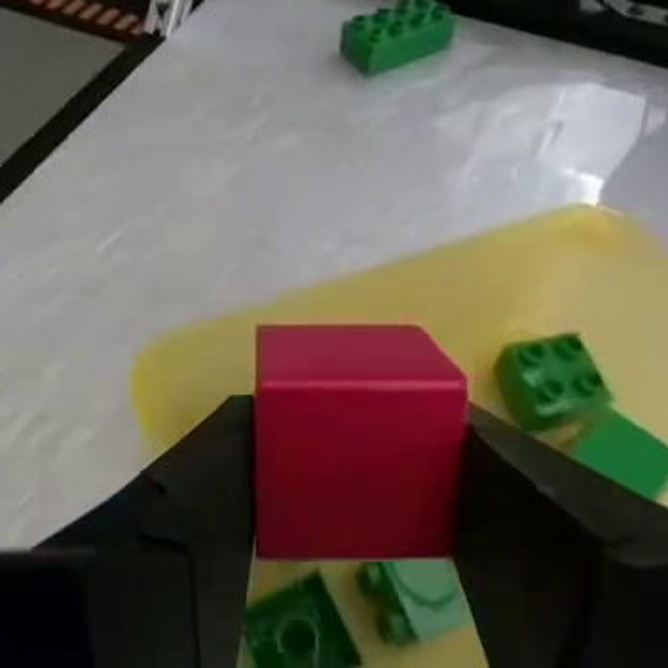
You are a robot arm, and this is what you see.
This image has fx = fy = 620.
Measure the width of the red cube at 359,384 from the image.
It's about 1.2 inches across.
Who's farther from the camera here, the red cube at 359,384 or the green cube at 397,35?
The green cube, it's more distant.
